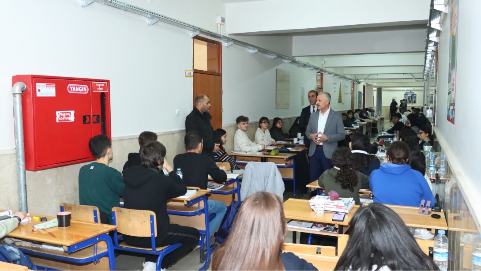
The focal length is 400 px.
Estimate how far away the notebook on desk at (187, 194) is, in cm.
367.0
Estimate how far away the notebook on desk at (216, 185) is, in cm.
489.1
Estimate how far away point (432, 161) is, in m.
5.025
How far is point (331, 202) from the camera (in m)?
3.141
